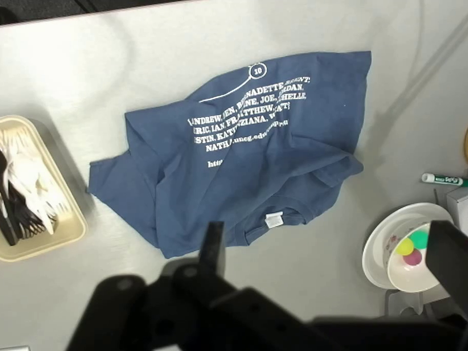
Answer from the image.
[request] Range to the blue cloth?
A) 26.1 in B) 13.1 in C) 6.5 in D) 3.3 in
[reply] A
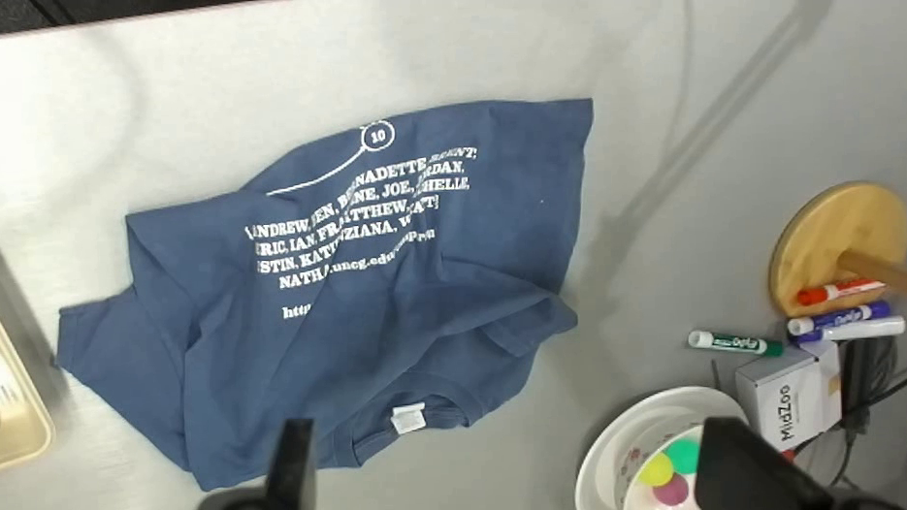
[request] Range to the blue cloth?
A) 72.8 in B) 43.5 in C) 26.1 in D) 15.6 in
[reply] C
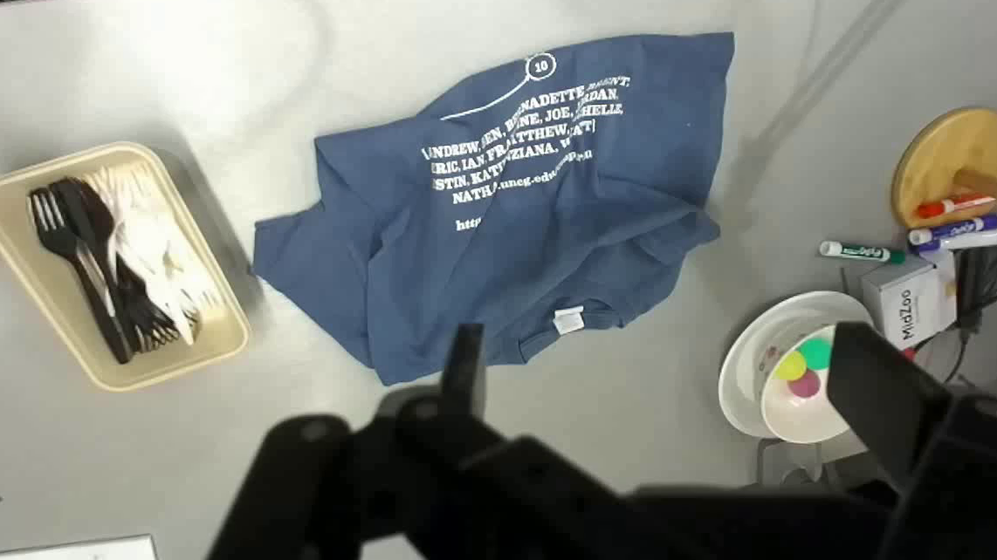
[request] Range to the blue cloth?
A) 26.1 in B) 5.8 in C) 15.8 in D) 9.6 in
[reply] A
